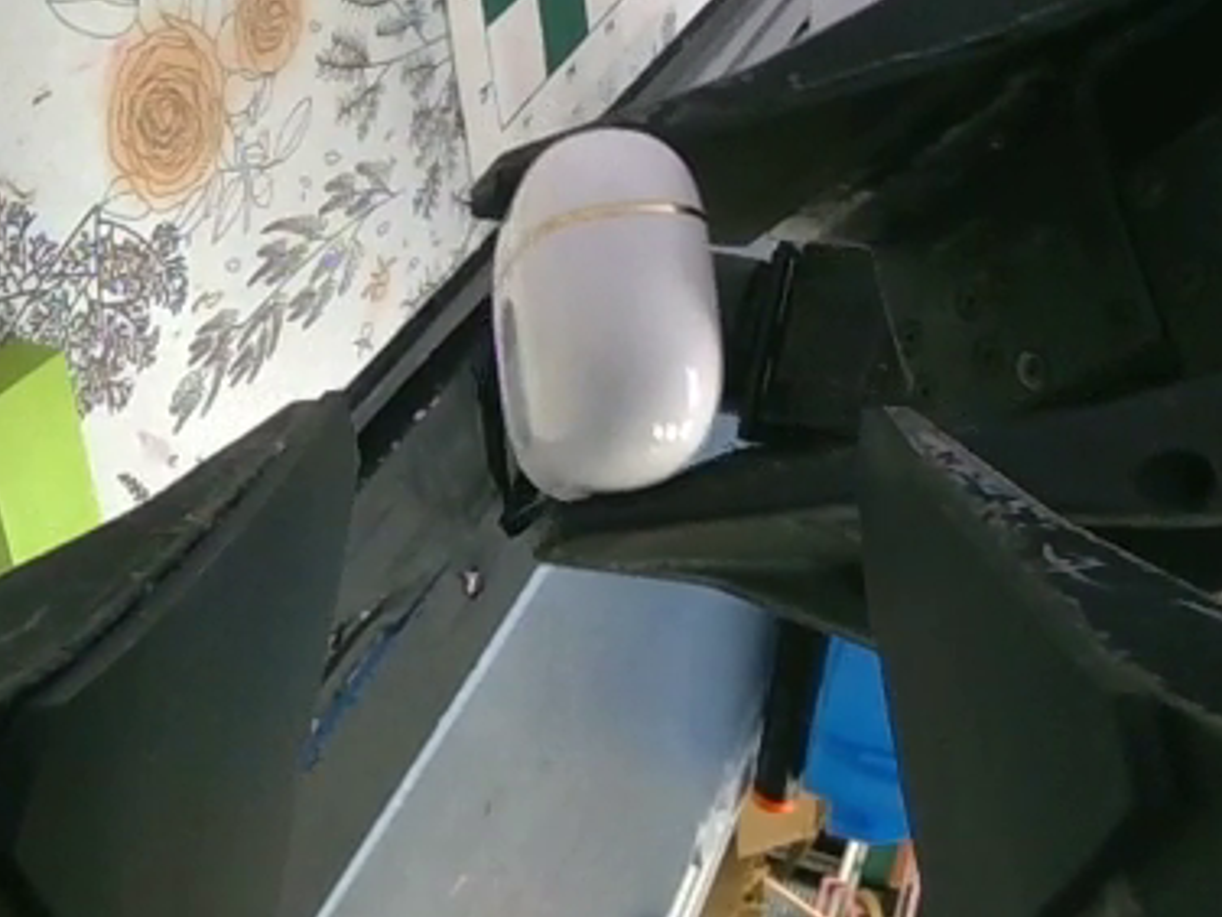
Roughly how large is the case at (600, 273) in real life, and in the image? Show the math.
Physical size: about 4.4 cm
Edge pixels: (581, 130), (629, 488)
Apparent size = sqrt((629 - 581)^2 + (488 - 130)^2) = 361 px
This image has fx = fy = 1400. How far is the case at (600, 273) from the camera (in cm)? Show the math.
Distance from the camera = focal length * physical size / apparent size = 1400 * 4.4 / 361 = 17.1 cm
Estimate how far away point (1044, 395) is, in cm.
20.9
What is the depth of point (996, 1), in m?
0.190
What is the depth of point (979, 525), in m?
0.104
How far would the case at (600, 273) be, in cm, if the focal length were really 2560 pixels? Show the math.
Distance from the camera = focal length * physical size / apparent size = 2560 * 4.4 / 361 = 31.2 cm
